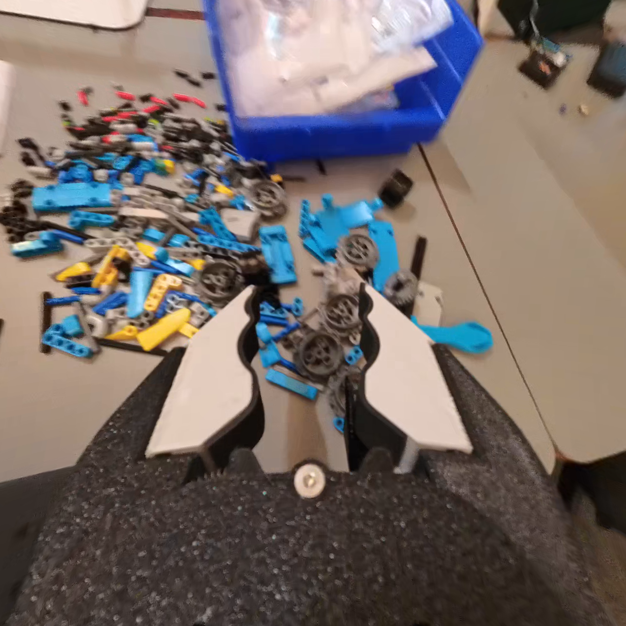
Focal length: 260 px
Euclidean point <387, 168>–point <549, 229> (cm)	19.2
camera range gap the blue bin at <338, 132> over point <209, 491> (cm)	18.9
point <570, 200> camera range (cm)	31.5
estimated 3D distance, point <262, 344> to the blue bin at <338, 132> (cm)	20.2
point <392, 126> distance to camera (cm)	24.7
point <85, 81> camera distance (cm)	27.6
